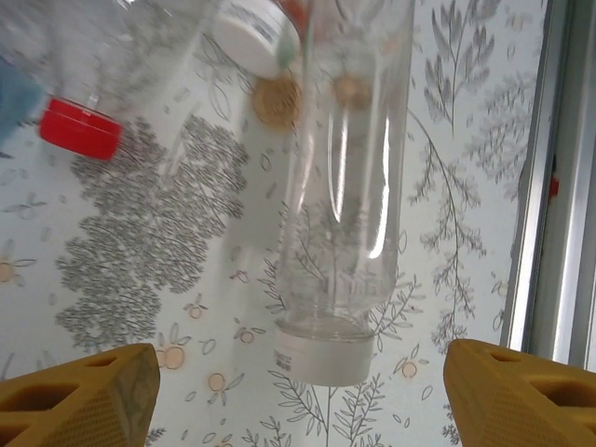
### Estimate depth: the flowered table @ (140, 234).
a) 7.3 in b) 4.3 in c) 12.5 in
a)

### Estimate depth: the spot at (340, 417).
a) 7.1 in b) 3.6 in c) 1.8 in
a)

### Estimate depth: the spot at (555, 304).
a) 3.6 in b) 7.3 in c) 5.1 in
b)

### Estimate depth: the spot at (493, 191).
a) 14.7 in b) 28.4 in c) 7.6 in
c)

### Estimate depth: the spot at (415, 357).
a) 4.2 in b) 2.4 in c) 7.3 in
c)

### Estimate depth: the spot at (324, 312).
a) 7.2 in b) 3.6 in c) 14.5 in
a)

